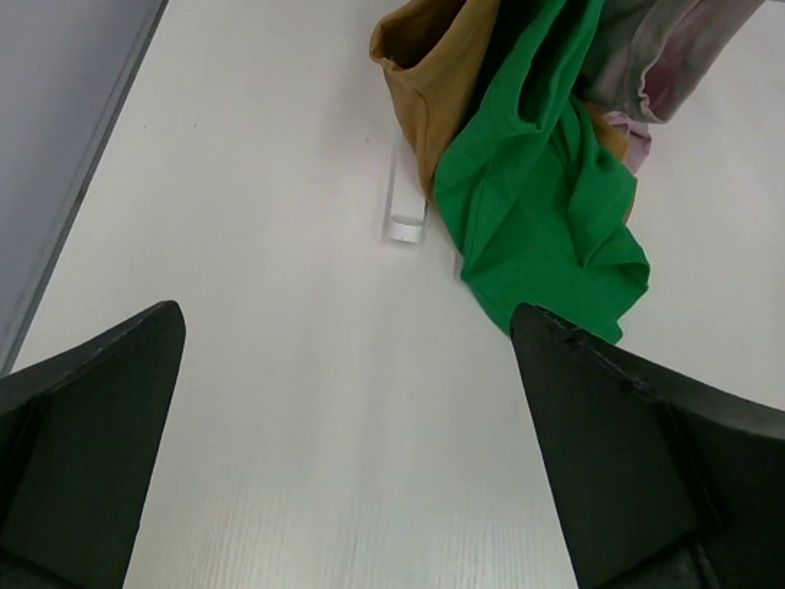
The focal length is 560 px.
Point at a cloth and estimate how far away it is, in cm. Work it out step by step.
Position in the image: (430, 44)
Edges: (384, 17), (485, 50)
Apparent span = √((485 - 384)² + (50 - 17)²) = 106 px
Physical span ≈ 6.8 cm
Distance = focal length × physical span / apparent span = 560 × 6.8 / 106 = 35.9 cm
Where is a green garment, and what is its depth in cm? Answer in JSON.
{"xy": [533, 198], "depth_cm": 46.3}
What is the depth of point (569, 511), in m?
0.12
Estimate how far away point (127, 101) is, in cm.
56.0
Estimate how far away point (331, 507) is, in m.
0.40
